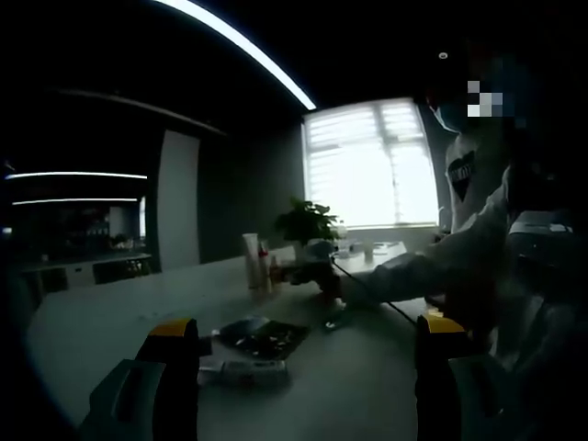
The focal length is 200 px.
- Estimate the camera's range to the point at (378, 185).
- 2.25 metres
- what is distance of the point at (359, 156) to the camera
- 2.32 metres
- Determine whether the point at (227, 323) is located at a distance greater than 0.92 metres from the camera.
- no
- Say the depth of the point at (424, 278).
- 0.33 metres
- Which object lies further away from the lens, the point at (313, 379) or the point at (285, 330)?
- the point at (285, 330)
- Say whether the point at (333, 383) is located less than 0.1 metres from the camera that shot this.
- no
